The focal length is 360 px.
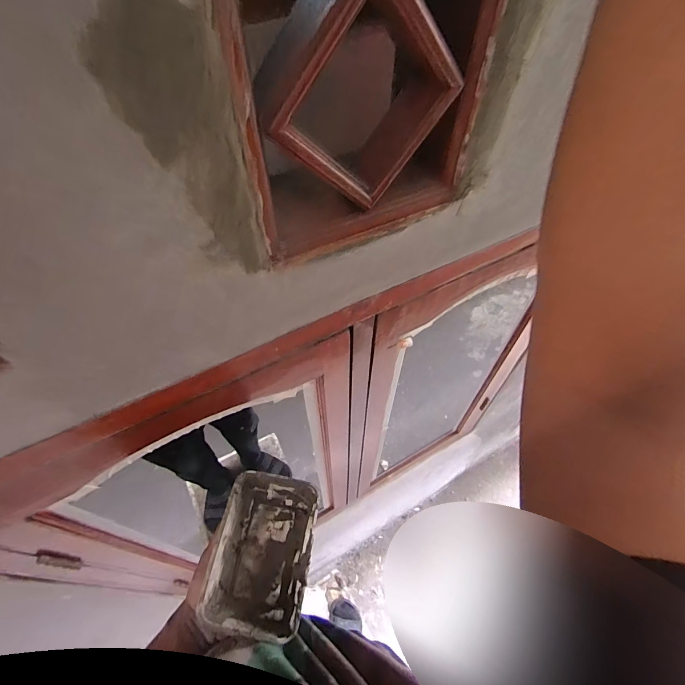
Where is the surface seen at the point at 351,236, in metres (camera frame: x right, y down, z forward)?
(0.010, -0.111, 0.381)

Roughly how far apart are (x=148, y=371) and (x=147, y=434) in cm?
13.1

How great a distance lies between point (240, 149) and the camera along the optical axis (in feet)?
0.863

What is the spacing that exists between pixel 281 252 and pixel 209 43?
0.559 ft

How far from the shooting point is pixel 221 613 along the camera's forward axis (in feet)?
1.453

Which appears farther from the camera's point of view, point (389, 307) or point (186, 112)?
point (389, 307)

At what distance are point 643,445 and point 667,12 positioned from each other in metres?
0.184

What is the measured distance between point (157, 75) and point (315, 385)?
45.1 centimetres

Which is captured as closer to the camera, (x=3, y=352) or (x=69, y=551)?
(x=3, y=352)

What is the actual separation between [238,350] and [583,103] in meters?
0.369

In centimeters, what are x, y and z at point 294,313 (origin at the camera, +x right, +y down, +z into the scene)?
(-5.6, -3.4, 42.6)

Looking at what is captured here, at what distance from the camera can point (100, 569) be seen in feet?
2.047

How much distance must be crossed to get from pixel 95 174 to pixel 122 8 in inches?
3.43

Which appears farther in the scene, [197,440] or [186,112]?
[197,440]

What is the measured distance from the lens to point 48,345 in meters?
0.287

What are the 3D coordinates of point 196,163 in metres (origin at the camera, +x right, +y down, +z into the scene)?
(-0.101, -0.123, 0.251)

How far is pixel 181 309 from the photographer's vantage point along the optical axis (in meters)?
0.333

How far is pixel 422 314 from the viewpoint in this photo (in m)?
0.589

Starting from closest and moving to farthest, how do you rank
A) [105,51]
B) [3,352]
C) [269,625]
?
[105,51] → [3,352] → [269,625]

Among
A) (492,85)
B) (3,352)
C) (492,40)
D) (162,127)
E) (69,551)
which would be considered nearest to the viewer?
(162,127)

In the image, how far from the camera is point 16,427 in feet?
1.110

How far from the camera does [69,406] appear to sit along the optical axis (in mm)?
353

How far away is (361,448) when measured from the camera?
939 millimetres
